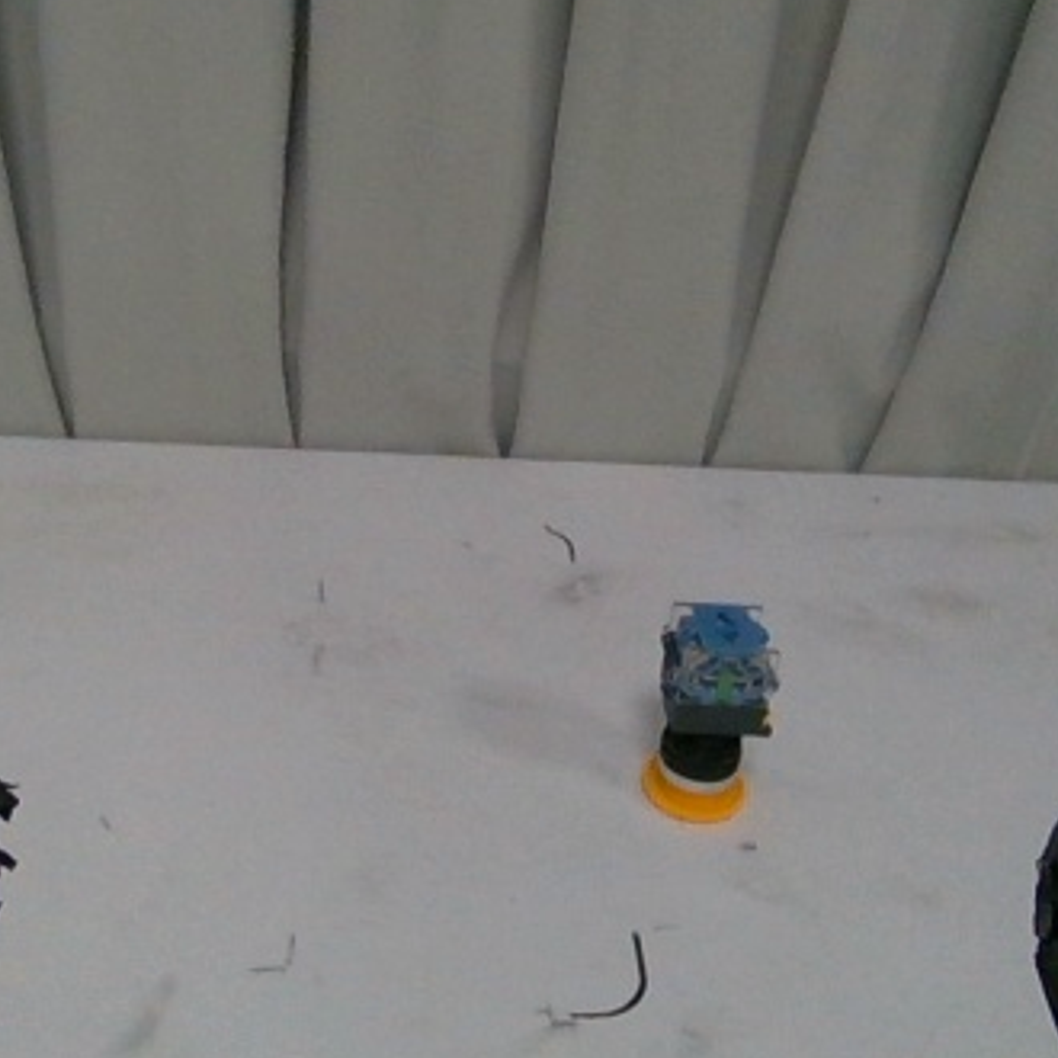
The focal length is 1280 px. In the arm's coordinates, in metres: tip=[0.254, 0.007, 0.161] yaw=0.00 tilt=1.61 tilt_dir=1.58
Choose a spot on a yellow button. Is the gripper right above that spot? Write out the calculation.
Yellow button: at (710, 703)
Spot straight below the gripper: below the picture
Gap right in the picture ≈ 0.111 m
Gap up in the picture ≈ 0.288 m
Picture right, in the arm's axes = (cos(yaw), sin(yaw)) = (cos(0.00), sin(0.00)) = (1.000, 0.000)
Picture up, in the arm's axes = (-sin(yaw), cos(yaw)) = (0.000, 1.000)
Move = gap right × picture right + gap up × picture up = 0.111 × (1.000, 0.000) + 0.288 × (0.000, 1.000) = (0.111, 0.288) m
New position = tip + move = (0.254, 0.007) + (0.111, 0.288) = (0.365, 0.295) m
Length of the move = √(0.111² + 0.288²) = 0.309 m
Lined up (within 0.02 m)? 0.309 ≥ 0.02, so no
